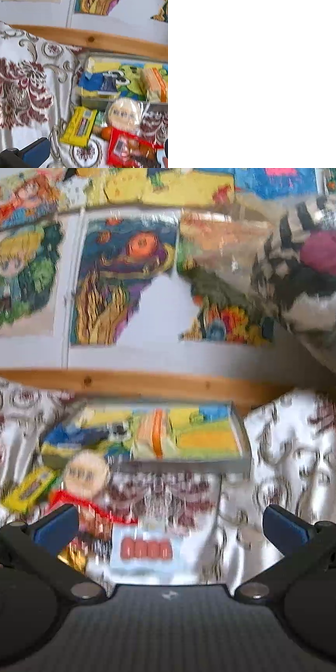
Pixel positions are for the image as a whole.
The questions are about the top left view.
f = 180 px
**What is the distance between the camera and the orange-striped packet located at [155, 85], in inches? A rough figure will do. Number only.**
17

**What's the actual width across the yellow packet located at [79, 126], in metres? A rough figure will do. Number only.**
0.05

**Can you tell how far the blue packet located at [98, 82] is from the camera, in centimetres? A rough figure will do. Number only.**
51

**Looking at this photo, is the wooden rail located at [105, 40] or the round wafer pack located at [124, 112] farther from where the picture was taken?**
wooden rail

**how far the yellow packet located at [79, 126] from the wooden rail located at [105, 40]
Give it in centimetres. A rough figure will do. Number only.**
34

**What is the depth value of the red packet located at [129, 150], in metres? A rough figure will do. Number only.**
0.32

